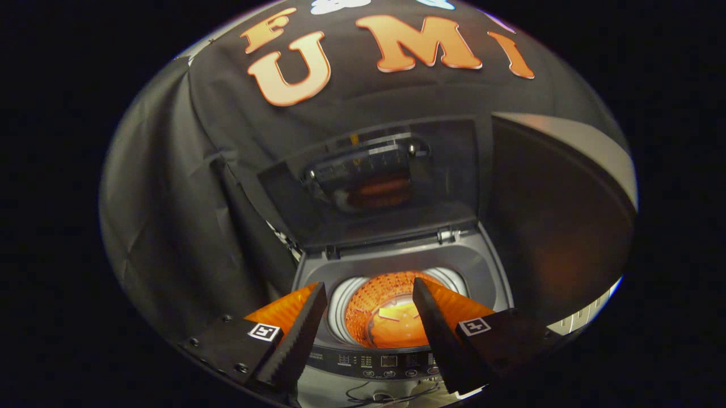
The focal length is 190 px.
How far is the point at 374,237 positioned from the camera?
1.342ft

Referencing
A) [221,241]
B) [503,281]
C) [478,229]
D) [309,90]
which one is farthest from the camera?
[221,241]

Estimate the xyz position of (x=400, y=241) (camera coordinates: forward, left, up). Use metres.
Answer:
(0.405, -0.072, -0.077)

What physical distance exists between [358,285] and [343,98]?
2.139 feet

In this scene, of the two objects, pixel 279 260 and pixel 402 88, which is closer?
pixel 402 88

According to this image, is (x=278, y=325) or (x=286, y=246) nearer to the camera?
(x=278, y=325)

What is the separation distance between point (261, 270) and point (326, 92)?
3.153ft

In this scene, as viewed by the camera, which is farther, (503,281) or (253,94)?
(253,94)

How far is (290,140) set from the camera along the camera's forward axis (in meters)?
0.64

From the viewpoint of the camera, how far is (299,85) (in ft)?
1.53

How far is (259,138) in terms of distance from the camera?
630 millimetres

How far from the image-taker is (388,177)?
0.31m

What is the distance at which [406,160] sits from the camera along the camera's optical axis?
284 millimetres

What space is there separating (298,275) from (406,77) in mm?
735

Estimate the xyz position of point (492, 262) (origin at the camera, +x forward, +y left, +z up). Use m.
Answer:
(0.297, -0.248, -0.115)

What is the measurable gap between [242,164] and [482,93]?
0.99m

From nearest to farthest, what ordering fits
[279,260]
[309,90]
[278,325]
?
[278,325], [309,90], [279,260]

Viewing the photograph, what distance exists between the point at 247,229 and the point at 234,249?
0.13m

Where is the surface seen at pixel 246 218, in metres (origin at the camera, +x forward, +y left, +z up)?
(0.717, 0.552, -0.036)

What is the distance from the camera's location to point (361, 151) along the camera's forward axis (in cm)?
27.7

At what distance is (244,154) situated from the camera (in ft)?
2.06

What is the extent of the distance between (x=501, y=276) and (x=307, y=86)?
0.81m

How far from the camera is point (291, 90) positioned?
1.575ft
